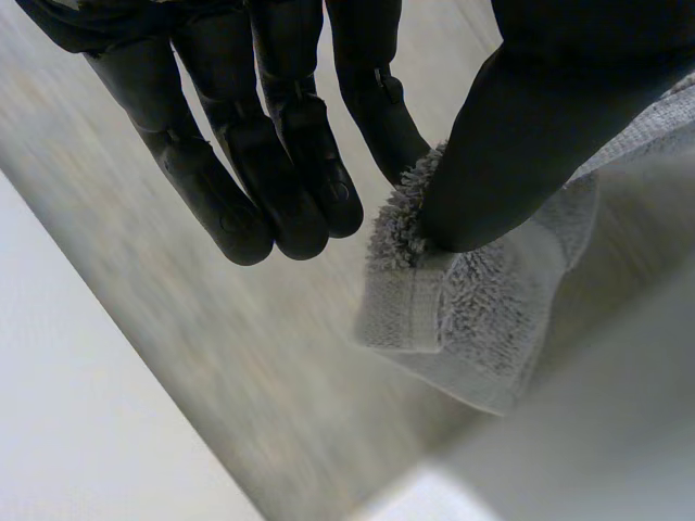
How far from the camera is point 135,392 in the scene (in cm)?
48.5

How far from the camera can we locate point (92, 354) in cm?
47.7

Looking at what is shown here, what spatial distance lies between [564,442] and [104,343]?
50.3cm

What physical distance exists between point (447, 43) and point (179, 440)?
0.578 meters

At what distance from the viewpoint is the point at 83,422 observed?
0.471 meters

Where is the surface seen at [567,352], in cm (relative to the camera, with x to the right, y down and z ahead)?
(28.1, 11.3, 54.3)

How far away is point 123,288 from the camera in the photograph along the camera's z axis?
0.501 metres

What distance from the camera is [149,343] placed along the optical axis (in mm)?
506

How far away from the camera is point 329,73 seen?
52.8 centimetres

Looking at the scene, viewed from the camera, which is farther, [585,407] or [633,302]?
[633,302]

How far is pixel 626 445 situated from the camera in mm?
369

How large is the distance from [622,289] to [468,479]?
12.34 inches

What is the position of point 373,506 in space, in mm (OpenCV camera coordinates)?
(31, 307, 535)

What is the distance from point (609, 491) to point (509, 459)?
11.8cm

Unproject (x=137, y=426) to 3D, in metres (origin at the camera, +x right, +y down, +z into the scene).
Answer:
(-0.239, 0.184, 0.479)

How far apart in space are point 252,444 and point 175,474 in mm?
91

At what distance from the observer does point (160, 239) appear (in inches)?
19.80

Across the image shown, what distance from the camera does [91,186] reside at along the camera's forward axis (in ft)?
1.614

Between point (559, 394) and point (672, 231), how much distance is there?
0.268m
